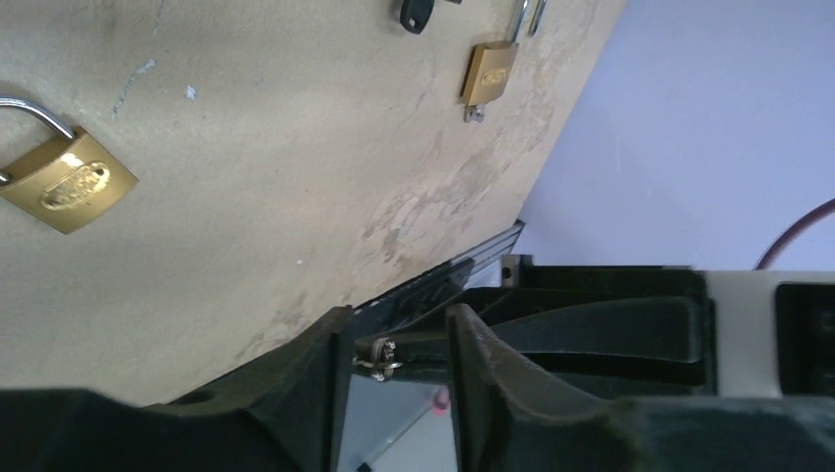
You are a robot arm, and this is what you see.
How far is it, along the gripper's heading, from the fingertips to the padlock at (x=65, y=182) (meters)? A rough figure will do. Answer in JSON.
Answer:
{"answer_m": 0.05}
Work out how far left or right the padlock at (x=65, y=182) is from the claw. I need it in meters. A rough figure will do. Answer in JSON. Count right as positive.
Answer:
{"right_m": -0.13}
